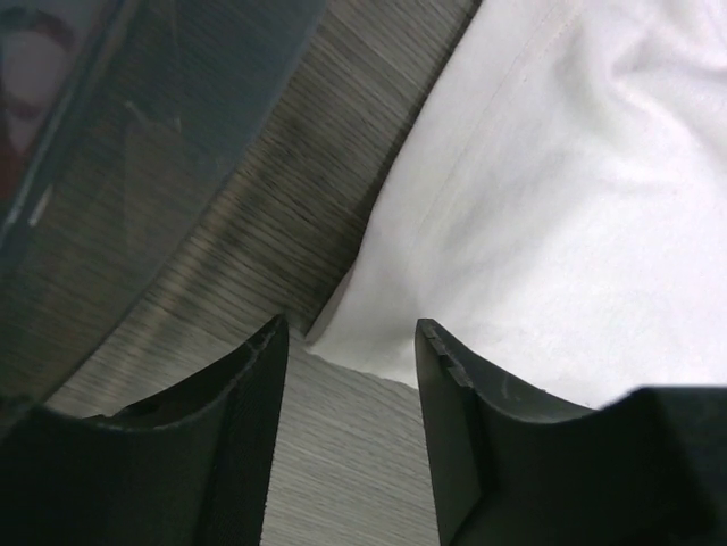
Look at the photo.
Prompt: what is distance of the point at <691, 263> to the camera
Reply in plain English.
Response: I'd estimate 180mm.

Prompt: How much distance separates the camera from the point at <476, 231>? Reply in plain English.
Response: It's 155mm away.

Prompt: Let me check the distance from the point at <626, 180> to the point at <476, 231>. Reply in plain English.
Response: Roughly 60mm in a straight line.

